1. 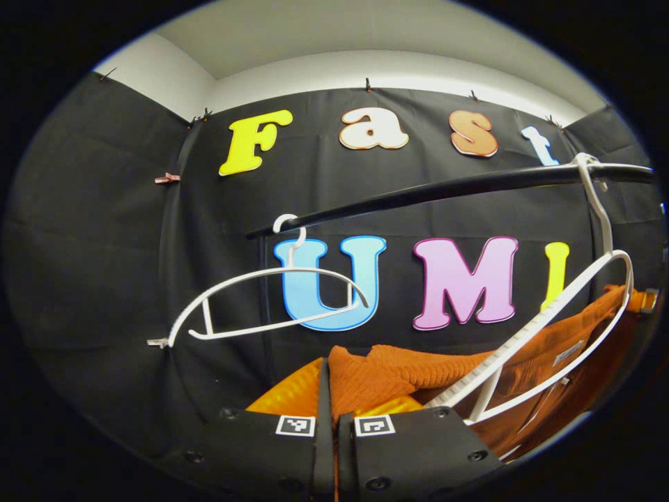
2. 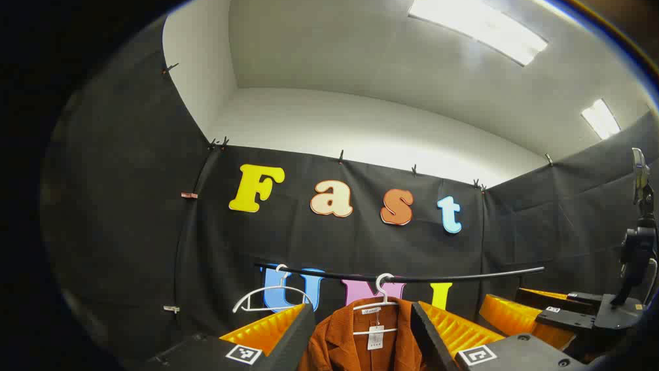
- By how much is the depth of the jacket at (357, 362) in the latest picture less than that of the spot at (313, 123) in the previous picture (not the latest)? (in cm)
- 38.8 cm.
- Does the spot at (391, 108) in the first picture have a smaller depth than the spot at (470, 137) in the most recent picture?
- Yes.
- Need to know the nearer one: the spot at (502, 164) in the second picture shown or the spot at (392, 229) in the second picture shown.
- The spot at (392, 229) in the second picture shown.
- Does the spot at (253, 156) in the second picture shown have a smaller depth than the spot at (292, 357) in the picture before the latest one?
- No.
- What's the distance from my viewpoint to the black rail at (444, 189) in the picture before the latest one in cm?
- ~17.0 cm.
